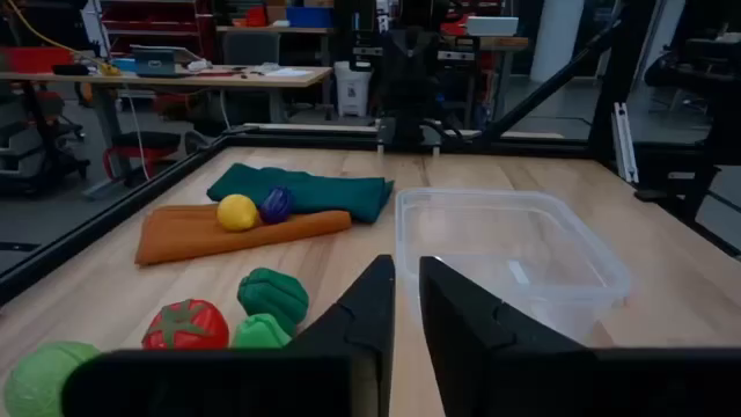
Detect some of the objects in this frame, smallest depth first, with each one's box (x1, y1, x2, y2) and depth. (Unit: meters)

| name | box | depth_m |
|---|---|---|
| green toy cabbage | [3, 342, 100, 417] | 0.216 |
| green toy cabbage | [232, 314, 291, 349] | 0.239 |
| red toy tomato | [142, 299, 229, 350] | 0.256 |
| green toy pepper | [237, 268, 309, 335] | 0.287 |
| clear plastic container | [396, 189, 630, 341] | 0.418 |
| orange cloth | [135, 204, 351, 265] | 0.424 |
| yellow toy lemon | [217, 195, 259, 232] | 0.430 |
| purple toy vegetable | [259, 186, 293, 224] | 0.456 |
| dark green cloth | [207, 163, 394, 224] | 0.492 |
| laptop | [133, 49, 188, 78] | 2.129 |
| laptop | [130, 44, 204, 65] | 2.202 |
| red stool | [103, 132, 181, 180] | 2.647 |

